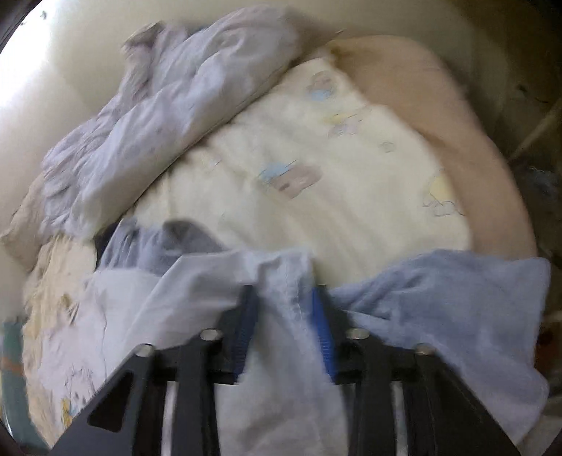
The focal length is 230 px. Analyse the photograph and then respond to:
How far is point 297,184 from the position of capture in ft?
0.596

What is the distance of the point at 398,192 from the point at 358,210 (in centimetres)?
3.0

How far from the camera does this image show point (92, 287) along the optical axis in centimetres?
14.9

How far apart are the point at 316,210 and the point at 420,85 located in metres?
0.243

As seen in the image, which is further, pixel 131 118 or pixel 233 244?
pixel 131 118

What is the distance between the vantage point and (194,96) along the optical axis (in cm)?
28.0

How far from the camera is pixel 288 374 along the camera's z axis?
0.372 feet

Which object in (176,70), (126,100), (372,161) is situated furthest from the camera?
(126,100)

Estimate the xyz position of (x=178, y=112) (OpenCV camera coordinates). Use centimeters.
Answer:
(-15.3, -17.3, 28.0)

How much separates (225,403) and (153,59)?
849 millimetres

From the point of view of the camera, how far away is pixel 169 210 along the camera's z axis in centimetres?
24.4

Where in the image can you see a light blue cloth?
(447, 299)

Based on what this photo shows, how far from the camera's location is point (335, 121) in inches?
8.30

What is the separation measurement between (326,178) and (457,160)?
112 millimetres

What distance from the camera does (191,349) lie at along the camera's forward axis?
6.7 cm

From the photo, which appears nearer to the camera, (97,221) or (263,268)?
(263,268)

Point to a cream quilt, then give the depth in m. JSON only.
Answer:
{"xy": [300, 154], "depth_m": 0.202}

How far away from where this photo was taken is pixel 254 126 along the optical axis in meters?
0.268

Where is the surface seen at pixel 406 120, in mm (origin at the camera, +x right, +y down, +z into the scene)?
(122, -106, 178)
